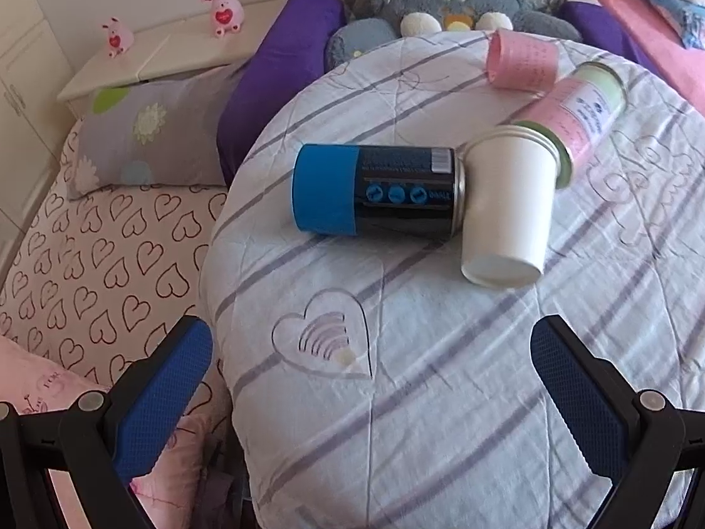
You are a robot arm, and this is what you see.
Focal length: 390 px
I'd like the distance from the camera to the pink-green canister.
0.269 m
The blue-and-black can — how long is it?
0.113 m
Judging by the image, how wide do you think the blue-and-black can is?
0.059 m
Could you tell me how far apart the pink-green canister located at <584, 104> and the cup located at <511, 164> really are?
0.102 m
What is the depth value of the cup located at <511, 164>?
0.239 m
